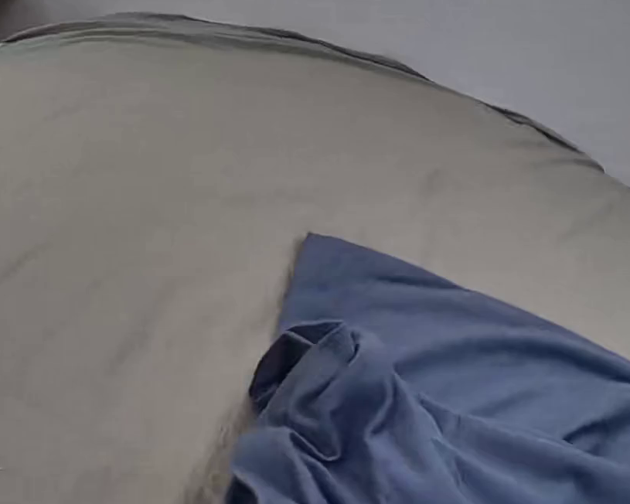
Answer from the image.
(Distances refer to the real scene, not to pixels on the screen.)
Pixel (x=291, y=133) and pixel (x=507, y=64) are 823 mm apart.
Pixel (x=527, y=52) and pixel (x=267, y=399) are 1128 mm apart.
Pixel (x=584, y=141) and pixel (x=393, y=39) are 565 mm apart.
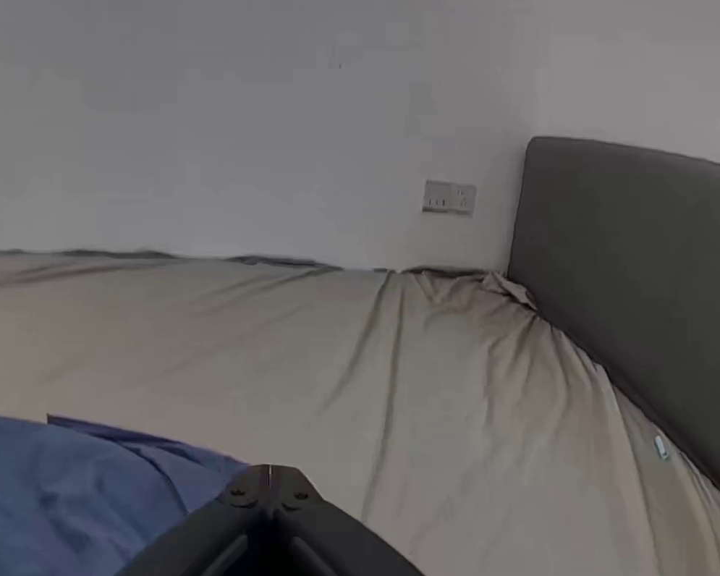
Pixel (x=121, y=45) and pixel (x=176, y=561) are 1407 mm apart.
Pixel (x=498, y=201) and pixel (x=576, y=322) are 446 mm apart.
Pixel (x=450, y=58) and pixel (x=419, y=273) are 675 mm apart.
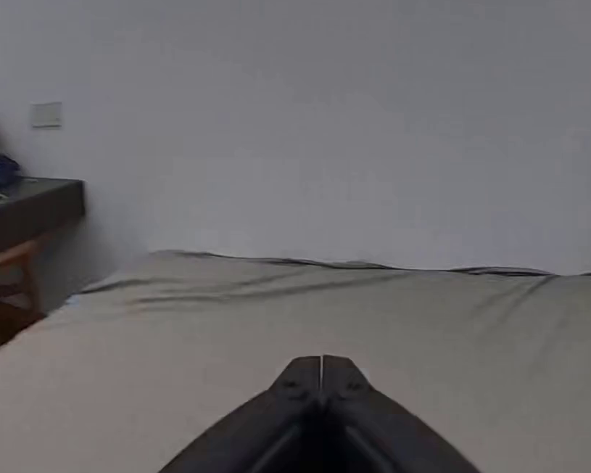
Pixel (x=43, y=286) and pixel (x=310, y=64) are 1478 mm apart.
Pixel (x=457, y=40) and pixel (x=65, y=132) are 1386 mm apart.
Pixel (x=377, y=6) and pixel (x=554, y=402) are 1082 mm apart.
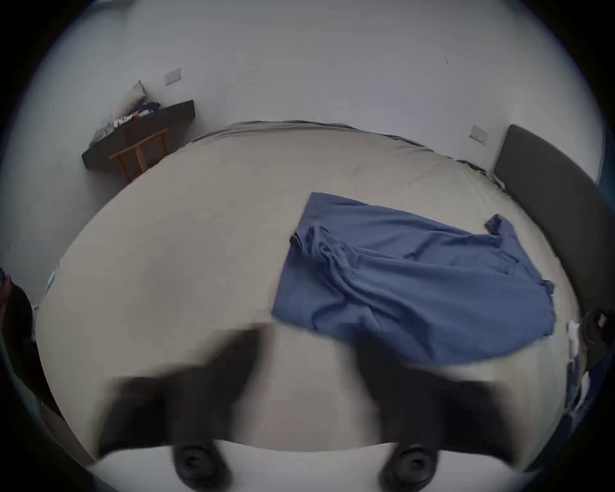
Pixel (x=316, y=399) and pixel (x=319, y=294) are 113 mm apart.
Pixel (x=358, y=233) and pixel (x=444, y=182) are 501 mm apart.
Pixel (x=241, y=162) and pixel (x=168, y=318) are 443 mm apart.
